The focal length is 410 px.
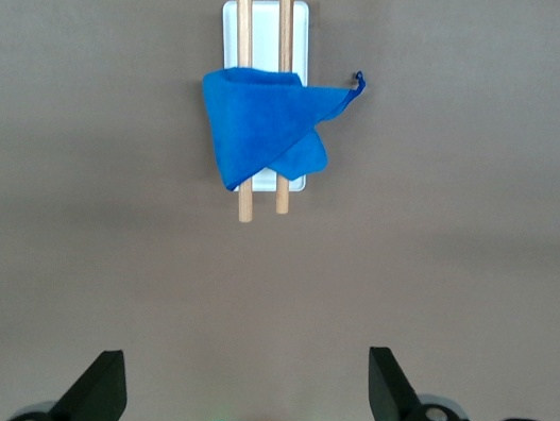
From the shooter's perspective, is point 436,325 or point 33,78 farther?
point 436,325

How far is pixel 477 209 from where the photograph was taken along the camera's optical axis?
58.5 centimetres

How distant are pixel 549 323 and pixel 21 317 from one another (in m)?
0.815

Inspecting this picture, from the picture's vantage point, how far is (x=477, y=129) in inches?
21.69

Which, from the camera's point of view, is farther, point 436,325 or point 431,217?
point 436,325

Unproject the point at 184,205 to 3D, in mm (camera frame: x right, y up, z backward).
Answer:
(-134, 7, -578)

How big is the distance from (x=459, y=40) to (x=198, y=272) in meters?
0.474

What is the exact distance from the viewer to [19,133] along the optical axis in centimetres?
54.3

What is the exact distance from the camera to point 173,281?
24.10 inches

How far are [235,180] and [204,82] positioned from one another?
0.115m

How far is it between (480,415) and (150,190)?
25.42 inches

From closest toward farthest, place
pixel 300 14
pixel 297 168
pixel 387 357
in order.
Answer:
1. pixel 387 357
2. pixel 297 168
3. pixel 300 14

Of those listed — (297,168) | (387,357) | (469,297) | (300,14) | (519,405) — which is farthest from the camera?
(519,405)

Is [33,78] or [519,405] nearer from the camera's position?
[33,78]

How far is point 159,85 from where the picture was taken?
0.528 metres

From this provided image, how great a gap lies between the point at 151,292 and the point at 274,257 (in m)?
0.193

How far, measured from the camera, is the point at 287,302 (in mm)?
626

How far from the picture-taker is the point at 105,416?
0.442 ft

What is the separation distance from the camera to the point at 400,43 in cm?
51.7

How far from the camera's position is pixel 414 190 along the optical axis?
57.6 centimetres

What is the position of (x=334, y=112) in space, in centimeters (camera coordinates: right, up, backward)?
(6.4, 11.6, -48.5)

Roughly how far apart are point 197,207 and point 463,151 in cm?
37.5

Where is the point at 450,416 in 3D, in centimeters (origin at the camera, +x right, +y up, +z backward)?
(4.2, -5.1, -10.3)
